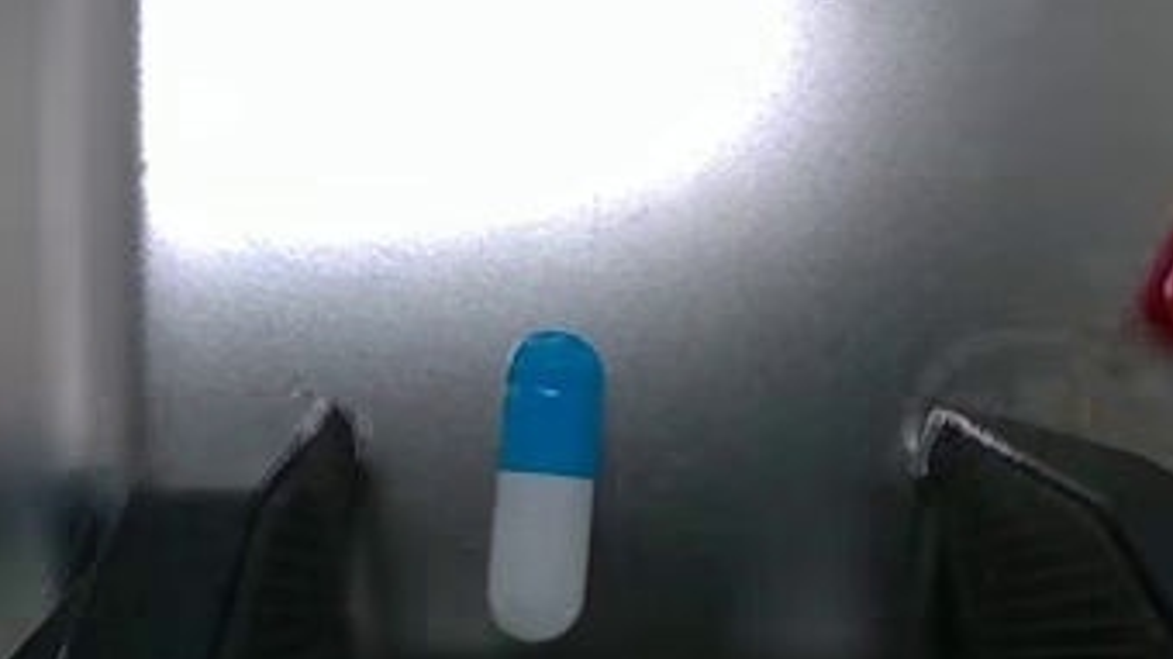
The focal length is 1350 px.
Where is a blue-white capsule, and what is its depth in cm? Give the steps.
Pixel: (557, 377)
Edges: (532, 640), (561, 331)
Size in the image = sqrt((561 - 532)**2 + (640 - 331)**2) = 310 px
Actual size ~ 2.4 cm
Distance = focal length * actual size / size in the image = 1350 * 2.4 / 310 = 10.5 cm
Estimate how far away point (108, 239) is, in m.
0.104
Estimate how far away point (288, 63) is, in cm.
11.0
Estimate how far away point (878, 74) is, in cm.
11.2
